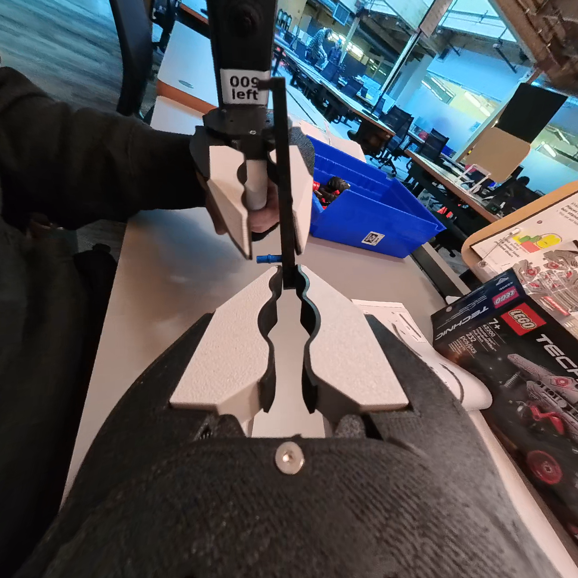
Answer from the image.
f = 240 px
Which object, point <508, 37> or point <289, 321>, has more distance to the camera?
point <508, 37>
At what distance from the camera does point <478, 29> appear? [m] Just the number.
4.97
Need depth of point <33, 16> from the camera. [m] Just the number.
2.37
What is the depth value of point <399, 149>? [m] Just the number.
4.56
Where along the depth axis is point <365, 203>, counting from the camera? [m] Just the number.
0.40
i need the depth for point <411, 287>
[m] Just the number.
0.49
What distance separates point <399, 149> from point <411, 287>? [m] Just the number.
5.18
How far is point <289, 321> away from point <478, 29>? [m] Just the number.
8.11
